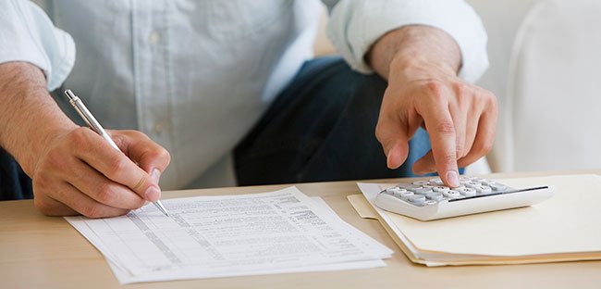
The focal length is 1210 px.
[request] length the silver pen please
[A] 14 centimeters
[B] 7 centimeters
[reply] A
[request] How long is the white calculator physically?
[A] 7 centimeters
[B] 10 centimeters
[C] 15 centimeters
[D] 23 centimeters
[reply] C
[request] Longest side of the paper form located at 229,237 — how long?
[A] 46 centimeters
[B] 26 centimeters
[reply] B
